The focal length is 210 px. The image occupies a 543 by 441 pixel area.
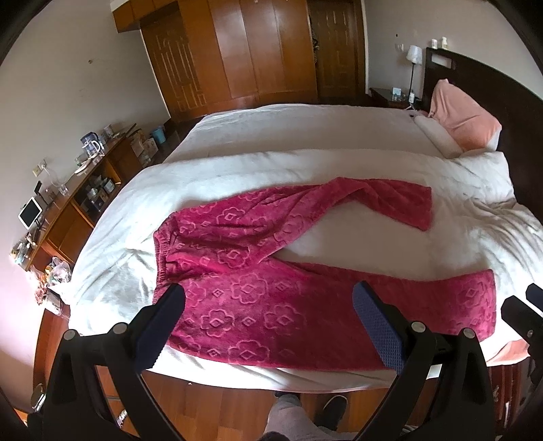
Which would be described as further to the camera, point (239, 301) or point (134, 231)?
point (134, 231)

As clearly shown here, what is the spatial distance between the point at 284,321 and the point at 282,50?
336.4 centimetres

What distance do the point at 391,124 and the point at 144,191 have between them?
1583mm

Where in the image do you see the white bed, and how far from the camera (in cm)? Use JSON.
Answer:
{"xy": [305, 135], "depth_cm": 119.5}

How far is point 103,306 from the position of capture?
1.672 ft

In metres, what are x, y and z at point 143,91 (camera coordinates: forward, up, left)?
(2.706, 2.415, 2.339)

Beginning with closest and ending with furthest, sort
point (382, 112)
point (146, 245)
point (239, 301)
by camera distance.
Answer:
point (239, 301), point (146, 245), point (382, 112)

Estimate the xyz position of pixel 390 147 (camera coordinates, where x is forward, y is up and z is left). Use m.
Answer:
(1.032, 0.450, -0.695)

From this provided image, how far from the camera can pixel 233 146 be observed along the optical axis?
122.4 centimetres

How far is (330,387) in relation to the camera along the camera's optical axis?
1.160ft

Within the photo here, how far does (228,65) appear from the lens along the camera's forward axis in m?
2.561

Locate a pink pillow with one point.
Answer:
(465, 118)

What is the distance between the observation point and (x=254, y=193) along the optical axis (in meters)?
0.655

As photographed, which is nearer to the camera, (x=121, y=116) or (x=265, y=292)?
(x=265, y=292)

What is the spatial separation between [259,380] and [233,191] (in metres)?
0.572

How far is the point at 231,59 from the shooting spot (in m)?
2.478

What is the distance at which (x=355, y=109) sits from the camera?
4.691 feet

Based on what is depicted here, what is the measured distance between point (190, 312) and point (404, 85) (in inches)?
94.25

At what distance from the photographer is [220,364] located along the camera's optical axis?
403 millimetres

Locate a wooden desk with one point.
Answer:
(68, 210)
